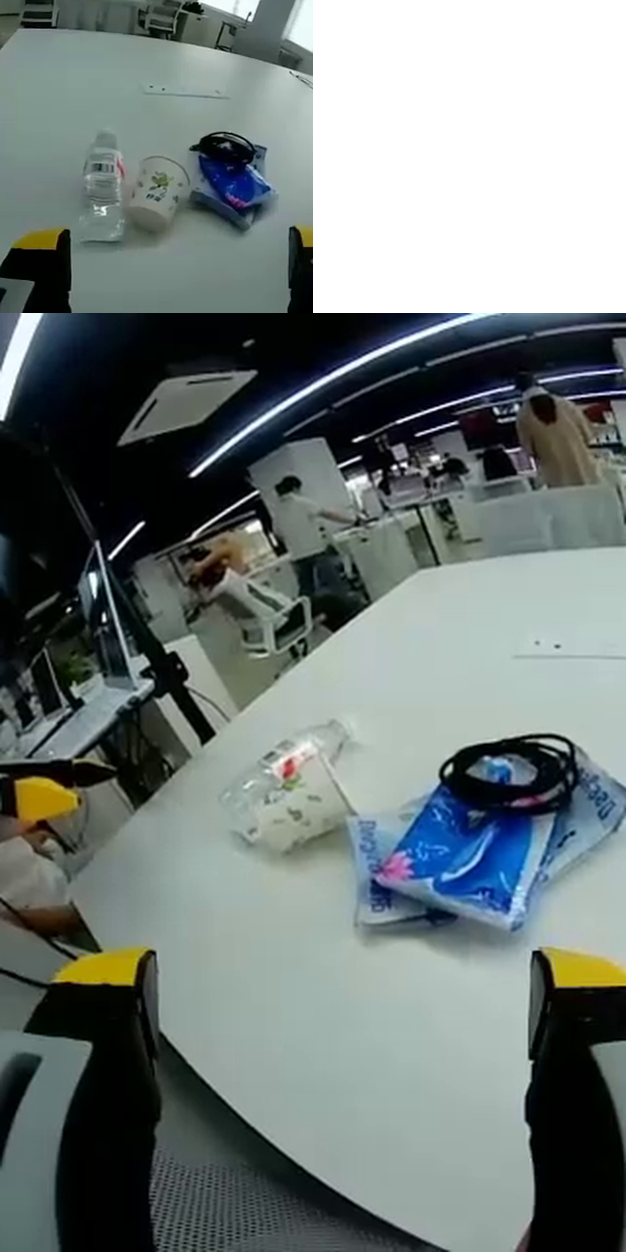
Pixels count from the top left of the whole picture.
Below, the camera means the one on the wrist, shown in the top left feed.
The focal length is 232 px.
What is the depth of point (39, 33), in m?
0.783
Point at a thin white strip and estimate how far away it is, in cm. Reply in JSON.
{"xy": [185, 91], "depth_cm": 65.5}
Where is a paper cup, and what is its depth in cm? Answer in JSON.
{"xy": [157, 192], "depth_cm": 26.2}
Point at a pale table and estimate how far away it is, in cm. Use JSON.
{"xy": [42, 88], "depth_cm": 46.2}
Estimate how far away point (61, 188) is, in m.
0.281
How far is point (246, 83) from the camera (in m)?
0.912
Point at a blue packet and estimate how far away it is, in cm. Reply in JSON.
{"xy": [231, 187], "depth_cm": 35.8}
